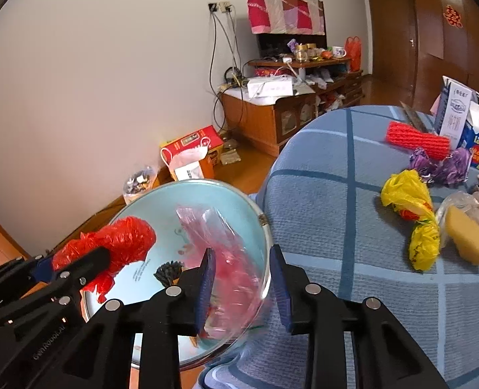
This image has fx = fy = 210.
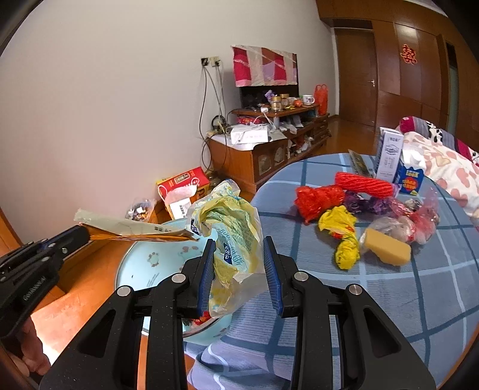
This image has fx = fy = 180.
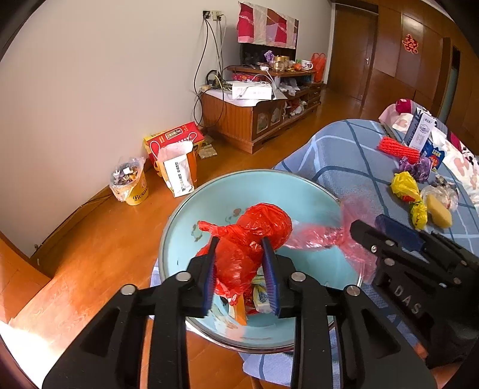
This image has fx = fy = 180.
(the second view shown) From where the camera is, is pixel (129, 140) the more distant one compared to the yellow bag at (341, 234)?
Yep
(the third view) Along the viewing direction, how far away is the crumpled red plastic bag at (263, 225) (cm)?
Approx. 12.8 cm
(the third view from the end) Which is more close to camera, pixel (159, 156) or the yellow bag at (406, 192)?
The yellow bag at (406, 192)
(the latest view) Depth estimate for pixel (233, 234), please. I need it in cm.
Approx. 11.8 cm
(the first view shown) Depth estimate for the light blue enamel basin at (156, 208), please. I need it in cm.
Approx. 27.0 cm
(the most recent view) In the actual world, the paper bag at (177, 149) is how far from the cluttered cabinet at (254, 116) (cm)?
Approx. 53.1 cm
